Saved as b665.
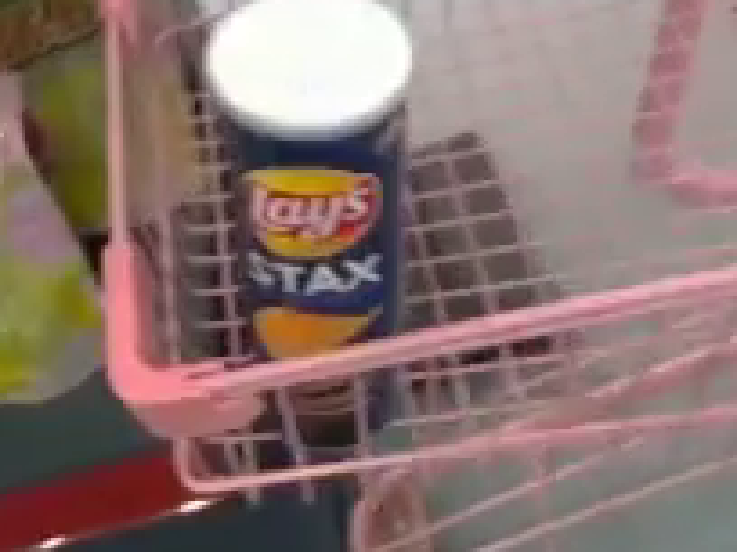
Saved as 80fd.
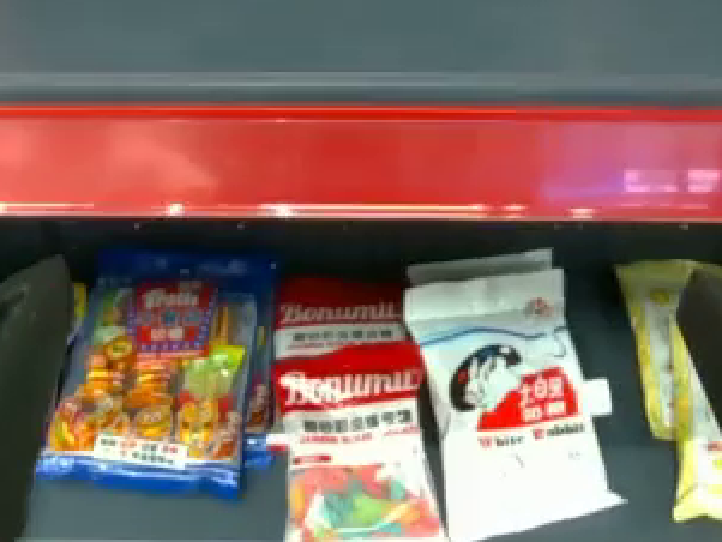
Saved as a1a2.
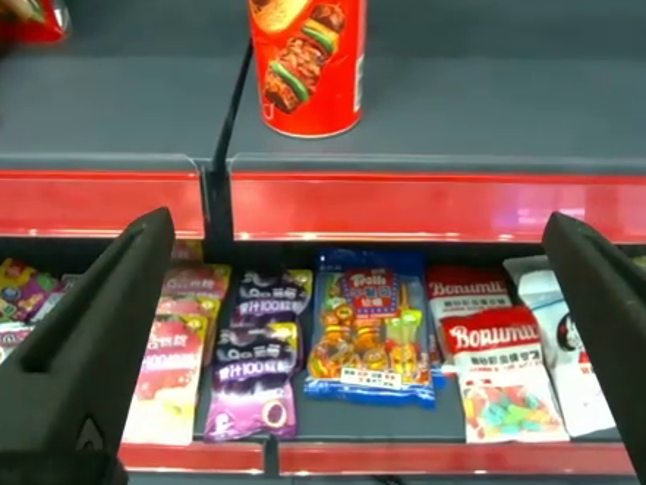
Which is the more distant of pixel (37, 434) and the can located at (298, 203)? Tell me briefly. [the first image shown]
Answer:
Pixel (37, 434) is more distant.
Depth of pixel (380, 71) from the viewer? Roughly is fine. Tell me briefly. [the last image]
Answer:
That's 0.36 meters.
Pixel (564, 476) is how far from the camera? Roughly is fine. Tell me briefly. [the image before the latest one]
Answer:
That's 0.61 meters.
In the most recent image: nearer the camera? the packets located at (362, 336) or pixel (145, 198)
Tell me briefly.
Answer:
Pixel (145, 198) is the nearer one.
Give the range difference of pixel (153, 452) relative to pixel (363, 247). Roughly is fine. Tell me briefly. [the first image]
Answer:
by 0.25 meters
